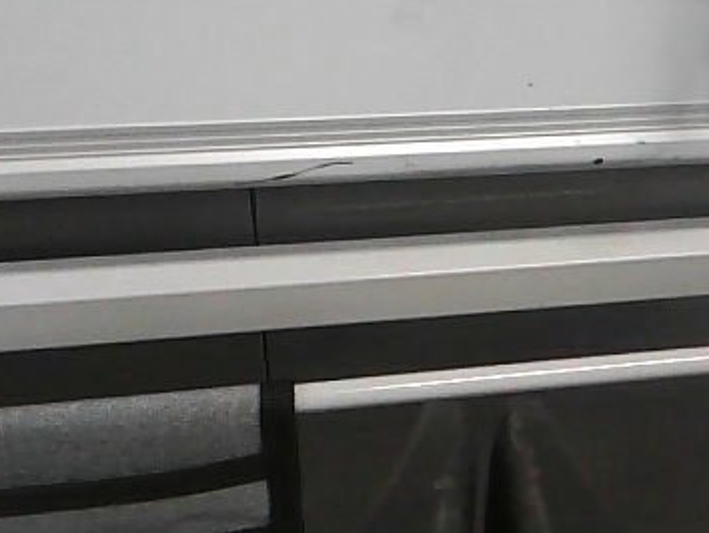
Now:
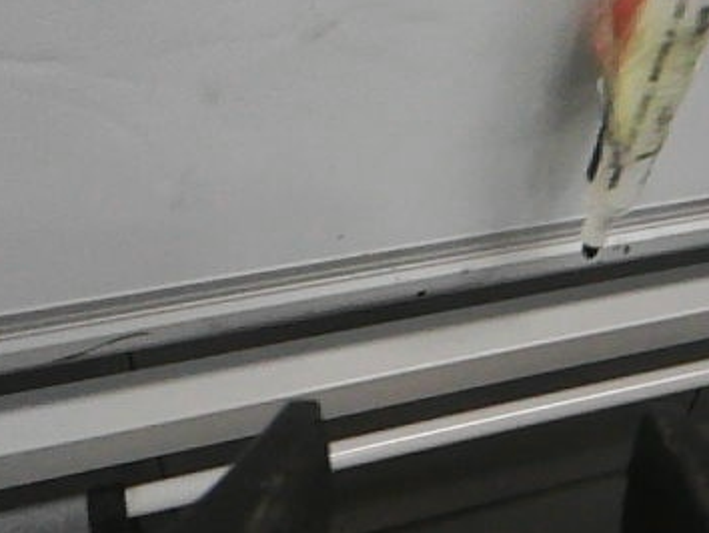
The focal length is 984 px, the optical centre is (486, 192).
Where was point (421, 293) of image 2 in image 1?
[598, 161]
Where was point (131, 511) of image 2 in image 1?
[298, 407]
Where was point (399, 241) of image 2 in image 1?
[584, 98]
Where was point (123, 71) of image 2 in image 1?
out of view
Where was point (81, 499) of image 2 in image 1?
[255, 387]
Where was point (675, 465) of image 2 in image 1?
on the gripper
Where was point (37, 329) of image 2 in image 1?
[258, 142]
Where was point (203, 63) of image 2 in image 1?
out of view
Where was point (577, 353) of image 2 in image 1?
out of view
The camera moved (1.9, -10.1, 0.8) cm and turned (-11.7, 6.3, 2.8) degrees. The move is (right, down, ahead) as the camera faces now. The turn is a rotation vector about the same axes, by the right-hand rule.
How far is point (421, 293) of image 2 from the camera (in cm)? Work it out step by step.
In image 1: (598, 161)
Lens distortion: small
With the camera's turn undone = (598, 161) rotated by (11.7, -6.3, -2.8) degrees = (484, -47)
Parallax in y = -47 - 293 = -340 px
Pixels from centre = -47 - 192 = -239 px
Depth = (focal length * move down - pixels from centre * move ahead) / parallax = (984 * (-10.1) - (-239) * 0.8) / (-340) = (-9938.4 - (-191.2)) / (-340) = -9747.2 / (-340) = 28.7 cm
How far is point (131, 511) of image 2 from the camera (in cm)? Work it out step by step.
In image 1: (298, 407)
Lens distortion: small
With the camera's turn undone = (298, 407) rotated by (11.7, -6.3, -2.8) degrees = (195, 217)
Parallax in y = 217 - 511 = -294 px
Pixels from centre = 217 - 192 = 25 px
Depth = (focal length * move down - pixels from centre * move ahead) / parallax = (984 * (-10.1) - 25 * 0.8) / (-294) = (-9938.4 - 20) / (-294) = -9958.4 / (-294) = 33.9 cm
